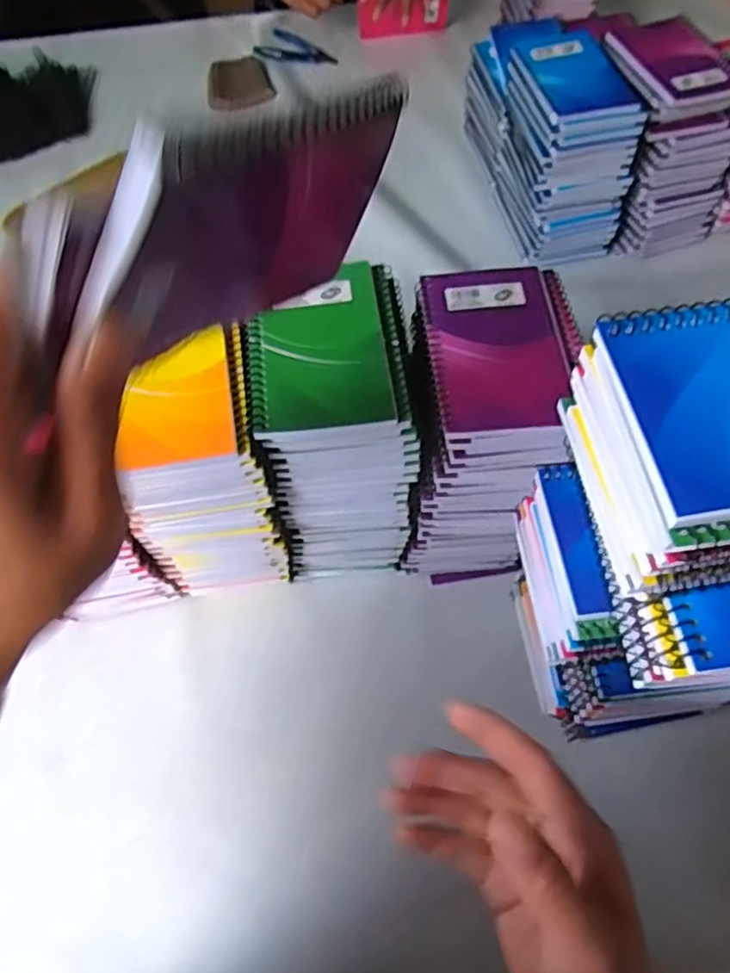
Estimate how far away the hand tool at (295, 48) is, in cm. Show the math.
Edges: (253, 47), (337, 63)
Actual span parallel to the image plane ~ 12.6 cm
Span in pixels = sqrt((337 - 253)**2 + (63 - 47)**2) = 86 px
Focal length ~ 660 px
Depth = focal length * actual span / span in pixels = 660 * 12.6 / 86 = 96.7 cm
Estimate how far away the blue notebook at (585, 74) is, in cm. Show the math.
Edges: (512, 49), (645, 117)
Actual span parallel to the image plane ~ 14.4 cm
Span in pixels = sqrt((645 - 512)**2 + (117 - 49)**2) = 149 px
Depth = focal length * actual span / span in pixels = 660 * 14.4 / 149 = 63.8 cm
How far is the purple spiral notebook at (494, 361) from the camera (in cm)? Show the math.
Edges: (492, 269), (492, 432)
Actual span parallel to the image plane ~ 10.2 cm
Span in pixels = 432 - 269 = 163 px
Depth = focal length * actual span / span in pixels = 660 * 10.2 / 163 = 41.3 cm
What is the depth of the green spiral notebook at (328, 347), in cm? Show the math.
Edges: (345, 264), (367, 423)
Actual span parallel to the image plane ~ 9.8 cm
Span in pixels = sqrt((367 - 345)**2 + (423 - 264)**2) = 161 px
Depth = focal length * actual span / span in pixels = 660 * 9.8 / 161 = 40.2 cm
